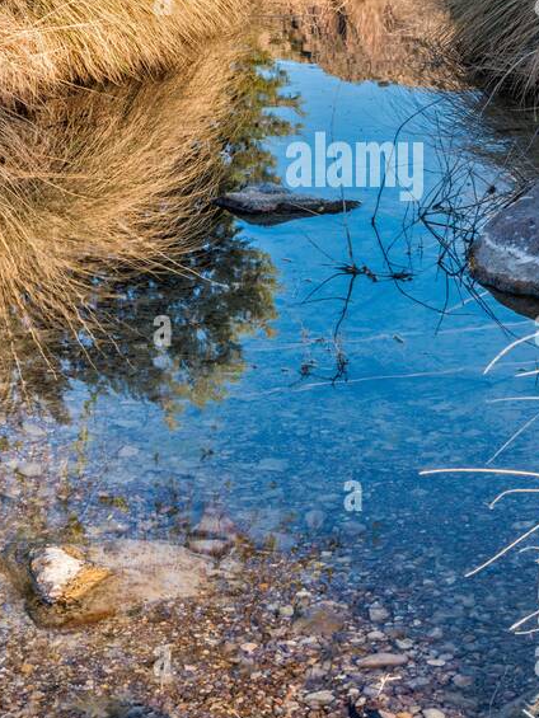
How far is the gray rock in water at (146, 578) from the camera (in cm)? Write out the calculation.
Edge pixels: (94, 560), (208, 560)
True span ≈ 25.8 cm
Apparent span = 208 − 94 = 114 px
Focal length ≈ 1370 px
Distance from the camera = focal length × true span / apparent span = 1370 × 25.8 / 114 = 310.1 cm
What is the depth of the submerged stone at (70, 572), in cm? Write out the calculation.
Edge pixels: (29, 574), (111, 574)
True span ≈ 18.1 cm
Apparent span = 111 − 29 = 82 px
Distance from the camera = focal length × true span / apparent span = 1370 × 18.1 / 82 = 302.4 cm
